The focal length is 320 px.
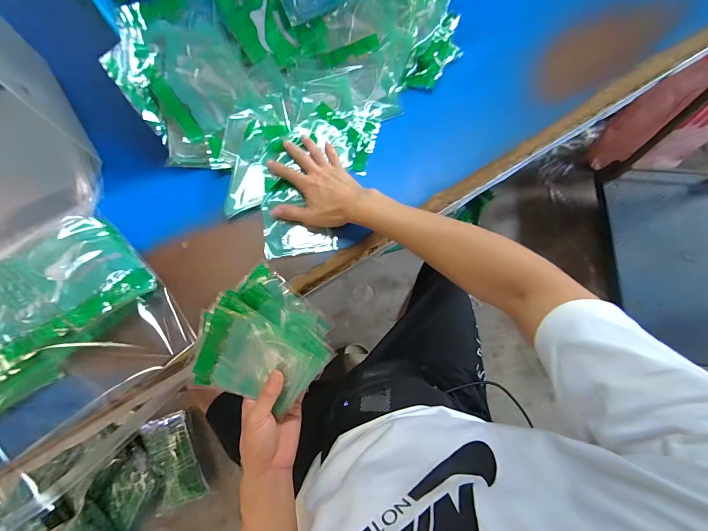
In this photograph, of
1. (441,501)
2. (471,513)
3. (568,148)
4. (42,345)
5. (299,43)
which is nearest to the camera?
(471,513)

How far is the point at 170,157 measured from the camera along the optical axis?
505 mm

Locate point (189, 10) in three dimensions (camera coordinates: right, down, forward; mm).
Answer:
(-254, -393, 487)

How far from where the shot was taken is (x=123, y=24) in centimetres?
43.9

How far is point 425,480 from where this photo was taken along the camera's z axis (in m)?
0.327

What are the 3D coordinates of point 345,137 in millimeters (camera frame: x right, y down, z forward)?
(-13, -212, 522)

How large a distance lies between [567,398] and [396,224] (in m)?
0.253

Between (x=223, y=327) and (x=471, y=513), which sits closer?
(x=471, y=513)

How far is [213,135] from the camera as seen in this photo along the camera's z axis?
0.511 m

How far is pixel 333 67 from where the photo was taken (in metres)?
0.535

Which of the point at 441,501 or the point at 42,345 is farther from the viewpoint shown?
the point at 42,345

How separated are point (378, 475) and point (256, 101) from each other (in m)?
0.558

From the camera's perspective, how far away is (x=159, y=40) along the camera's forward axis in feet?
1.534

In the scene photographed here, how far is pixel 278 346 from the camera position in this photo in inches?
15.40

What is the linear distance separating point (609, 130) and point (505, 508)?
1.668 meters

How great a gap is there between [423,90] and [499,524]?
0.608 meters

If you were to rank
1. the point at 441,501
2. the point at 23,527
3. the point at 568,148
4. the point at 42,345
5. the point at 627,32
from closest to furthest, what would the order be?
the point at 441,501 < the point at 42,345 < the point at 627,32 < the point at 23,527 < the point at 568,148

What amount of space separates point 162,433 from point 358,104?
44.76 inches

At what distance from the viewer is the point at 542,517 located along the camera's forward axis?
0.720 ft

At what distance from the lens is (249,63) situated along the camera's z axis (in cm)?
51.3

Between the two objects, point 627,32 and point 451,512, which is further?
point 627,32

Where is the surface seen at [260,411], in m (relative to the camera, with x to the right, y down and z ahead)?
(-0.112, 0.176, 0.380)

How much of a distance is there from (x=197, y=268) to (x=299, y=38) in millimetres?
406
